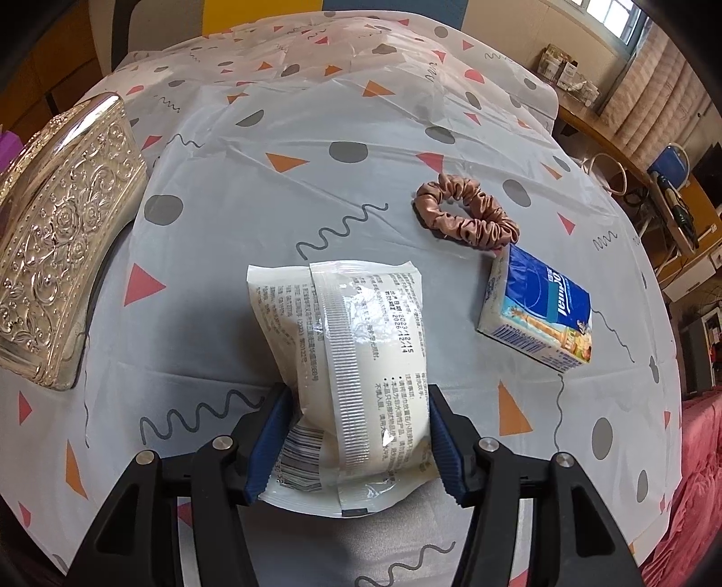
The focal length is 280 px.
How far away does point 354,454 sit from the point where this was shot?
=> 8.9 cm.
how far is point 526,201 from point 354,454 in real life
=> 24.4 cm.
Compute the depth of point 472,146 in camera coordinates.
=> 22.0 cm.
Any idea how far point 270,310 is from point 501,211?
=> 16.3 cm.
Work out which of point 329,234 and point 270,310 is closer to the camera.
=> Point 270,310.
How do point 526,201 and point 505,452 compare, which is closer to the camera?
=> Point 505,452.
Please determine how far apart point 329,234 and point 472,146 are.
=> 18.7 cm.
At what distance from the camera does point 501,211 appear?
=> 16.4 cm.
